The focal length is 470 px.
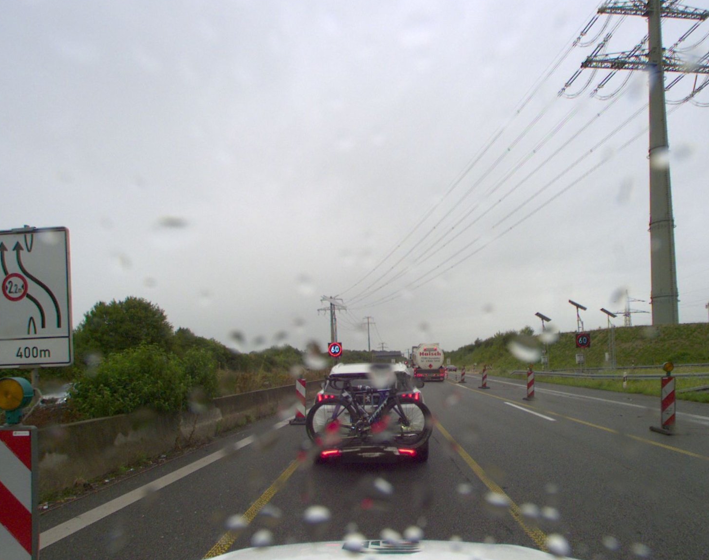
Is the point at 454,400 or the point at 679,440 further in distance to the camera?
the point at 454,400

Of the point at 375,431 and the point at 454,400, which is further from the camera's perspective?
the point at 454,400

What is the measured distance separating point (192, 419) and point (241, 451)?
6.11 ft

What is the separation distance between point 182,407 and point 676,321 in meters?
82.9

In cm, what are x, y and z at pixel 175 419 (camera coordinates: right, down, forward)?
(-341, 264, 876)

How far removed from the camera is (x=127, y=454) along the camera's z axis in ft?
22.4

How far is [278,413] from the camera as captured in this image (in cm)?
1456

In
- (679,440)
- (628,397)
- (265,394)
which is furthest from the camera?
(628,397)

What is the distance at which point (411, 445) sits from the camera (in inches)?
228

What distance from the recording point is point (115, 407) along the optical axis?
24.7 ft

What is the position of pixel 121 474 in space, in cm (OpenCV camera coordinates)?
(-336, 276, 653)

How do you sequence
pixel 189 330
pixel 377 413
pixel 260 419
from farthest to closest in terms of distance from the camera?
pixel 189 330 > pixel 260 419 > pixel 377 413

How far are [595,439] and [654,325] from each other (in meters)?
64.8

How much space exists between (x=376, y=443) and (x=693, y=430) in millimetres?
7889

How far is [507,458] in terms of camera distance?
6.96m

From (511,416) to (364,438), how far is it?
8.39m

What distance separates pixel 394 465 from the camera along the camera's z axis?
18.8 feet

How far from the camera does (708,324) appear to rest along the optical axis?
56251mm

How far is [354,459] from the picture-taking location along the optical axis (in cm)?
571

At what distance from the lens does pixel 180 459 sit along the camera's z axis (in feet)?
24.7

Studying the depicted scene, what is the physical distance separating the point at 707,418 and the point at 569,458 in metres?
6.94

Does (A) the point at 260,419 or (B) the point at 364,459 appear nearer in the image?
(B) the point at 364,459

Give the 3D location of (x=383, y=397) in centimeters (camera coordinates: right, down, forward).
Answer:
(40, 158, 624)
